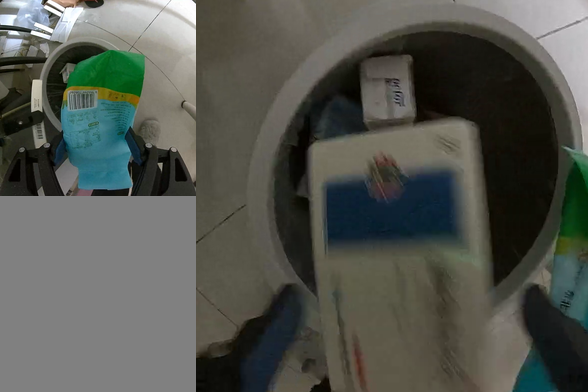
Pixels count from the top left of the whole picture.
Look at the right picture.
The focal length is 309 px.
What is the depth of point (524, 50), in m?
0.174
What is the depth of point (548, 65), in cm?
18.0
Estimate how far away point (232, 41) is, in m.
0.313
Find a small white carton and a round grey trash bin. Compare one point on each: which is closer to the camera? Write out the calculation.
Small white carton: at (387, 92), depth ≈ 19.3 cm
Round grey trash bin: at (408, 17), depth ≈ 14.0 cm
Comparison: 14.0 < 19.3
Closer: round grey trash bin
